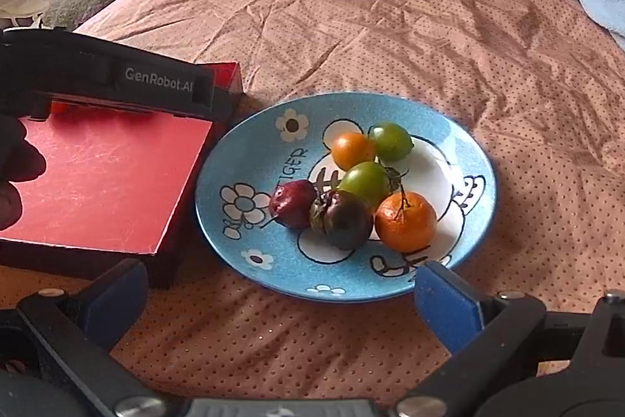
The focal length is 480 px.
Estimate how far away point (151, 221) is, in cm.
33.7
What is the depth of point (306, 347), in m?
0.248
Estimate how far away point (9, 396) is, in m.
0.052
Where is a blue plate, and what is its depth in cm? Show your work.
Location: (468, 163)
Opposite edges: (194, 206), (497, 188)
Size in pixels = √((497 - 194)² + (206 - 188)²) = 304 px
True size ≈ 19.9 cm
Distance = focal length · true size / size in pixels = 480 · 19.9 / 304 = 31.4 cm
